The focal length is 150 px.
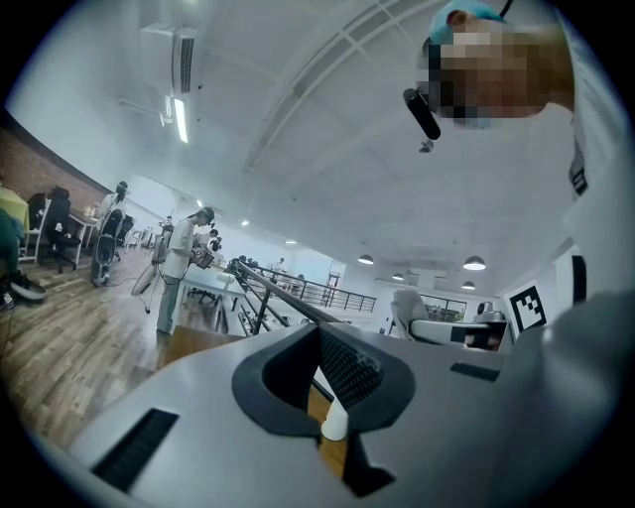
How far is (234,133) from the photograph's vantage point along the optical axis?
227.9 centimetres

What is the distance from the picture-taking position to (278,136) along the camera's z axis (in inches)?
94.35

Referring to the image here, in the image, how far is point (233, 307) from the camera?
8.225 ft

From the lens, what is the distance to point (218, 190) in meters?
3.287

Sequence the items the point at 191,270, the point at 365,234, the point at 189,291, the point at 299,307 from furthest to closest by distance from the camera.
the point at 365,234
the point at 189,291
the point at 191,270
the point at 299,307

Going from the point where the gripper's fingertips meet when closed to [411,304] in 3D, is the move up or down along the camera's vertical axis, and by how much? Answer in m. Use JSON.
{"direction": "down", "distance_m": 0.024}

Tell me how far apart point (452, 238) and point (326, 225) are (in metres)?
4.129

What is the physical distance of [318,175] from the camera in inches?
128.36

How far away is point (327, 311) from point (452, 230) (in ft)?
15.853

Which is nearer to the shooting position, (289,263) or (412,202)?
(412,202)

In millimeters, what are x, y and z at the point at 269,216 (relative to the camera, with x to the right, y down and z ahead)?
(-1309, -982, 4128)

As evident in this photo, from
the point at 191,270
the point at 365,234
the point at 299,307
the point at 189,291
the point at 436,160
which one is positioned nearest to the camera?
the point at 299,307

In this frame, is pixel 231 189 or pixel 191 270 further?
pixel 231 189

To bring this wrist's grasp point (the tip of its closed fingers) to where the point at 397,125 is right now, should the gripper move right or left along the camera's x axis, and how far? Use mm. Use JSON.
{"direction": "right", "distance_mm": 1216}

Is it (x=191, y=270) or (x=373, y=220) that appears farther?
(x=373, y=220)

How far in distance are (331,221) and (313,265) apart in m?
1.759

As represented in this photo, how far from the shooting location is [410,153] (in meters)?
2.054

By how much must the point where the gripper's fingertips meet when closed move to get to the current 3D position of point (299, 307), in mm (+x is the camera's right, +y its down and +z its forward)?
(-120, 334, 889)

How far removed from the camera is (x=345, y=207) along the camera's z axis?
165.31 inches

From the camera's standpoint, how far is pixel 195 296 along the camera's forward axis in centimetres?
258.5

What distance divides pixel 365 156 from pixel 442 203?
2108 millimetres

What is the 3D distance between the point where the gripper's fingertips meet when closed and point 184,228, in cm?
196.6

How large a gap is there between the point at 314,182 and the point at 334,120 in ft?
5.560

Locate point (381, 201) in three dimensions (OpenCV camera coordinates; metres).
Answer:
(1.656, -1.237, 3.491)

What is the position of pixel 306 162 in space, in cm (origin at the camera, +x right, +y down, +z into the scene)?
(-19.9, -192.4, 296.9)

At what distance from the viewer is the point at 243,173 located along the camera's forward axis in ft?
11.349

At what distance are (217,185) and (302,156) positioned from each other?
7.392 ft
